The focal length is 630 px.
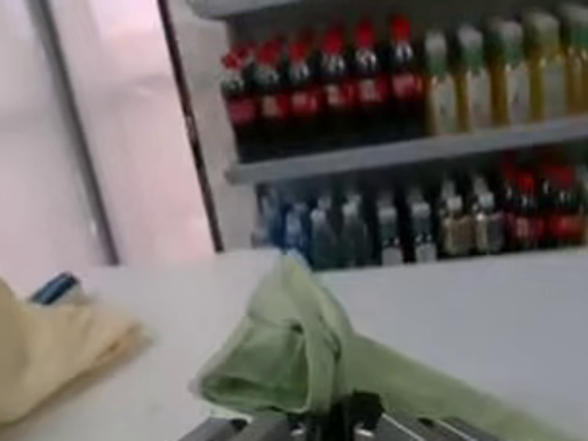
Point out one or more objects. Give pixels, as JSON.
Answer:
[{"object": "bunched cloth", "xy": [284, 349]}]

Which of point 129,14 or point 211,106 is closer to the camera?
point 211,106

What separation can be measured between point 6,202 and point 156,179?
48.7cm

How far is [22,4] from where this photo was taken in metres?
1.907

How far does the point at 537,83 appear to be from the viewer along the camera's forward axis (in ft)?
4.155

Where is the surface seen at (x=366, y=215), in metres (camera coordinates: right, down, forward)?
(0.166, -0.009, 1.438)

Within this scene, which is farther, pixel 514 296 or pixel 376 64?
pixel 376 64

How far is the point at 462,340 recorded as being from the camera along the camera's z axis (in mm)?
456

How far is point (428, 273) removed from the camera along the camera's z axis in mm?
564

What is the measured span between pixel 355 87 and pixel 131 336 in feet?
2.936

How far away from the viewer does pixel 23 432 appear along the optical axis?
0.450 metres

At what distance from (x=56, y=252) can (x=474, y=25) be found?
1.499m

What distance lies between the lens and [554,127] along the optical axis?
1.258m

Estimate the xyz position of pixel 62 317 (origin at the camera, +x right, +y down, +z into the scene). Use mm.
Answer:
(-195, 82, 525)

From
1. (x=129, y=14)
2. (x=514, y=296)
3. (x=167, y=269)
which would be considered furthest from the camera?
(x=129, y=14)

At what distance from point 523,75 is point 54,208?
1508mm

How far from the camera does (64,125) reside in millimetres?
2024

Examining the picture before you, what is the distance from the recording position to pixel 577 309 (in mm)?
467
